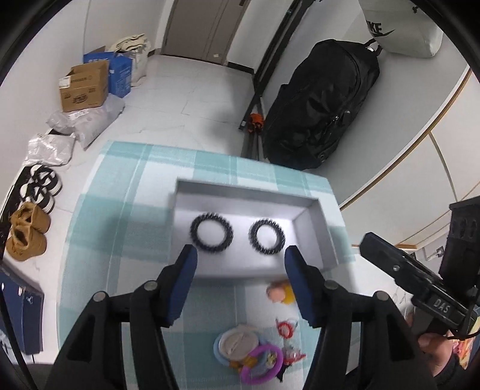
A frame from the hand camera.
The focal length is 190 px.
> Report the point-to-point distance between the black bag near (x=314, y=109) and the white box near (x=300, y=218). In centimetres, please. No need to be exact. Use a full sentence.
distance from the black bag near (x=314, y=109) to the white box near (x=300, y=218) is roughly 28 cm
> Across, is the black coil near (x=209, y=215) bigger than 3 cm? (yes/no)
yes
